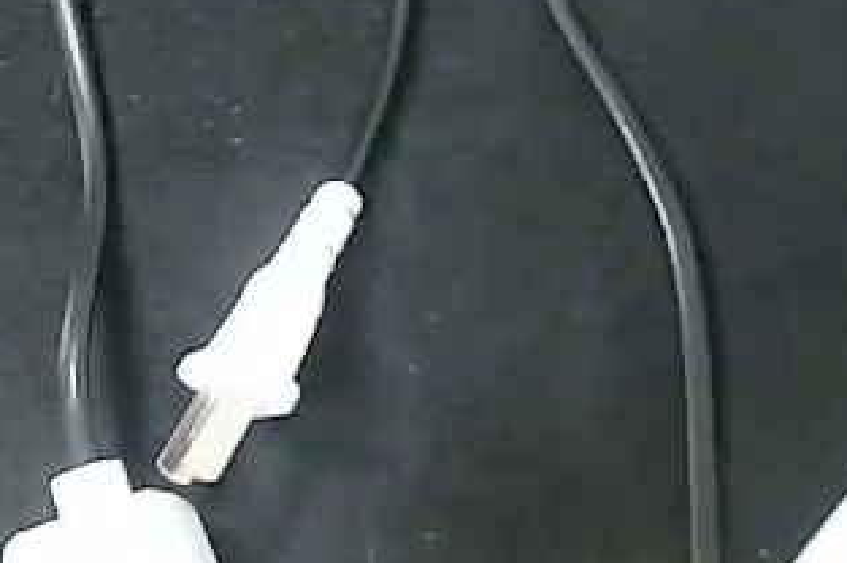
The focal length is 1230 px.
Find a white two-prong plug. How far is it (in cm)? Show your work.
Pixel: (239, 374)
Opposite edges: (165, 477), (337, 258)
Size in the image = √((337 - 165)² + (477 - 258)²) = 278 px
Physical size ≈ 4.4 cm
Distance from the camera = focal length · physical size / size in the image = 1230 · 4.4 / 278 = 19.5 cm
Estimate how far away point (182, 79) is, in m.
0.210
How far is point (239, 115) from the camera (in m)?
0.207
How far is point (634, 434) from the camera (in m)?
0.189
